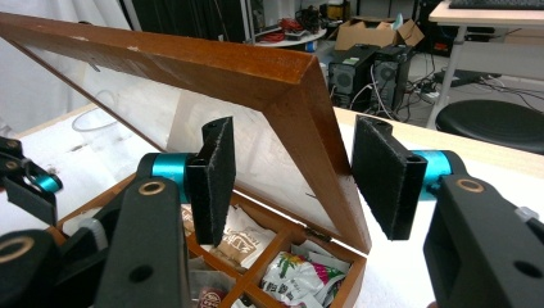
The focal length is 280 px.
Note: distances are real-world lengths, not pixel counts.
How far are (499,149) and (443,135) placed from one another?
7.1 cm

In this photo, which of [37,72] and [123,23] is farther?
[123,23]

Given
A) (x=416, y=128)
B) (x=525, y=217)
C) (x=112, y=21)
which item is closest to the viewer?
(x=525, y=217)

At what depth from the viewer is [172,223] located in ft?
0.201

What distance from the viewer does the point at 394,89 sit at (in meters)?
1.620

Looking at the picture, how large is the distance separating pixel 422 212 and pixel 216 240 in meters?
0.276

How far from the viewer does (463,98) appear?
1.785m

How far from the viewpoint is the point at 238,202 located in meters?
0.265

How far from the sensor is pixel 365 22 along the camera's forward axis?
8.335 ft

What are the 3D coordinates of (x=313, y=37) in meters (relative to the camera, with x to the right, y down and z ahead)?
(0.447, -1.223, 2.906)

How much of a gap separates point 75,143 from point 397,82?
1.621 m

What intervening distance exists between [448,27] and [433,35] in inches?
5.10

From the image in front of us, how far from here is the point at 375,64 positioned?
1620 millimetres

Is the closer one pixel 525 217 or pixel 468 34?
pixel 525 217

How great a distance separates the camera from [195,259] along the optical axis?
217 mm

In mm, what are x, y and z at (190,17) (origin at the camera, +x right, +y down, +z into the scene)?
(-535, -913, 1841)

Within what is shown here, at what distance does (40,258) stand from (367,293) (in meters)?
0.243

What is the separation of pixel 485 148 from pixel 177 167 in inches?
17.48

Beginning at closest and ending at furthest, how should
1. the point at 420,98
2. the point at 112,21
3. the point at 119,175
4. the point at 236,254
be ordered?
the point at 236,254
the point at 119,175
the point at 112,21
the point at 420,98

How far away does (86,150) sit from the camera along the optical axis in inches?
18.42

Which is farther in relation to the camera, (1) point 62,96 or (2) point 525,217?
(1) point 62,96

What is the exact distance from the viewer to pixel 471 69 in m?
1.472

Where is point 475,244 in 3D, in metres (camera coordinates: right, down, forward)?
(0.041, 0.018, 0.055)
